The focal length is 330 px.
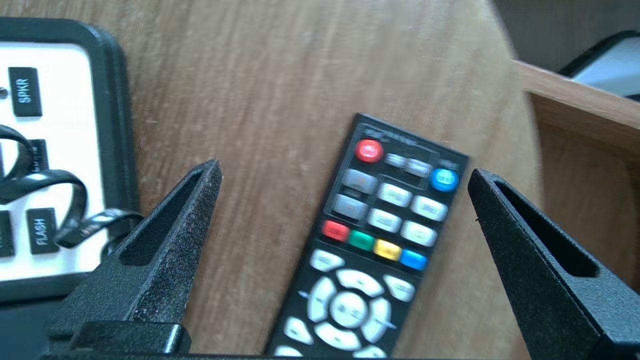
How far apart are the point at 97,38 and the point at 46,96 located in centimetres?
2.7

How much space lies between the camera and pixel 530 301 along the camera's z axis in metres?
0.087

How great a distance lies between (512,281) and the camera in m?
0.095

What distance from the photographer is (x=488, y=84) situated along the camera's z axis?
0.143 meters

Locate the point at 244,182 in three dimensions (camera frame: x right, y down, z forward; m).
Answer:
(-0.034, -0.001, 0.145)

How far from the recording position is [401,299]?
0.138 meters

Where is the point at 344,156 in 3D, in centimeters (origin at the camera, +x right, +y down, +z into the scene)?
(1.0, -1.2, 13.7)

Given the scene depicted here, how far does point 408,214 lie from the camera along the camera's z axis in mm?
137

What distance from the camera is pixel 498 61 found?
0.142 metres

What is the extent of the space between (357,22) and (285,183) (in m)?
0.077

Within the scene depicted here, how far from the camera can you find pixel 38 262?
4.35 inches

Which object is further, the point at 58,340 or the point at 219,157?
the point at 219,157

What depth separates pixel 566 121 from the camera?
0.686ft

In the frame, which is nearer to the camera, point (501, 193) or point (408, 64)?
point (501, 193)

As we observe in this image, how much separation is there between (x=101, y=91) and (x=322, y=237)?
10.0cm

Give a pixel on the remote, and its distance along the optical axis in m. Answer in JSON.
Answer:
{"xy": [370, 235], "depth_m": 0.137}

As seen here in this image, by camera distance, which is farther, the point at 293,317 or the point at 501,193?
the point at 293,317

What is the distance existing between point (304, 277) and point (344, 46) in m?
0.102
